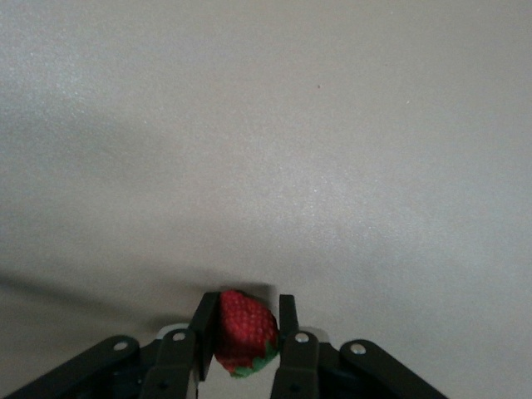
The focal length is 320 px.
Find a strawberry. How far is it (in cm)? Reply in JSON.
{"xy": [244, 332], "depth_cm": 13.5}
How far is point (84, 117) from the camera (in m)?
0.133
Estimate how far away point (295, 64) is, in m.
0.154
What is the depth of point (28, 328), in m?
0.134
